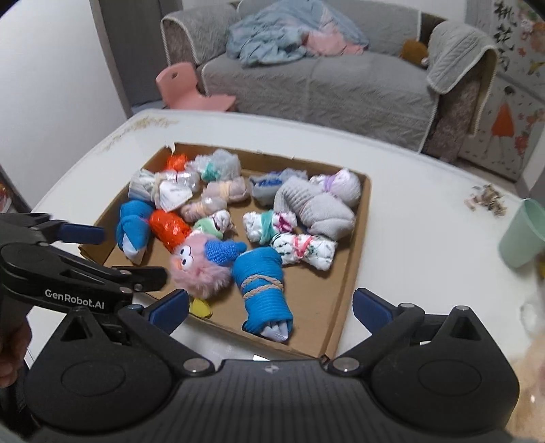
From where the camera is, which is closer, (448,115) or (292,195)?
(292,195)

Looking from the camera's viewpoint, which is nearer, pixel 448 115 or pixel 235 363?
pixel 235 363

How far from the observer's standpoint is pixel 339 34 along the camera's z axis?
1027 millimetres

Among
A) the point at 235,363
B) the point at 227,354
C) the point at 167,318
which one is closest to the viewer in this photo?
the point at 235,363

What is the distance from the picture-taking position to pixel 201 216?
0.294 m

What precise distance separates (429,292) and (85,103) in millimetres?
1652

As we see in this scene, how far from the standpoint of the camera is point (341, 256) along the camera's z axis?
0.274m

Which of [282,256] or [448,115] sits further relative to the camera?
[448,115]

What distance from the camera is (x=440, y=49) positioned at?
66.1 cm

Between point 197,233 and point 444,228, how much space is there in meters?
0.320

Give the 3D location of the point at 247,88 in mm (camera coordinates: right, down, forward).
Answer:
(-113, -705, 1077)

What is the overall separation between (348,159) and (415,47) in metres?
1.180

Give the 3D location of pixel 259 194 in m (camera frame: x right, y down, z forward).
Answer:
(-0.013, -0.047, 0.302)

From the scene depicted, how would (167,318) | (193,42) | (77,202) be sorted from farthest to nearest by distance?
(193,42) > (77,202) > (167,318)

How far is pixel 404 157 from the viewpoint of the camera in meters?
0.381

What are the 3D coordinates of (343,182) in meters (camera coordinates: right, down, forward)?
(0.082, -0.059, 0.275)

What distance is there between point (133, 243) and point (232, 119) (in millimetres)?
347

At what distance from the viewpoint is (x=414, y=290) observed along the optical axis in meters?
0.245

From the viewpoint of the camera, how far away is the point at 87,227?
0.194 m

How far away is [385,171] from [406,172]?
3.9 centimetres

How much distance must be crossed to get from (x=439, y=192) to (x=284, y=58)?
1.004m

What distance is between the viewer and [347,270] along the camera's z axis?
229mm

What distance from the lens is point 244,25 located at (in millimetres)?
1051
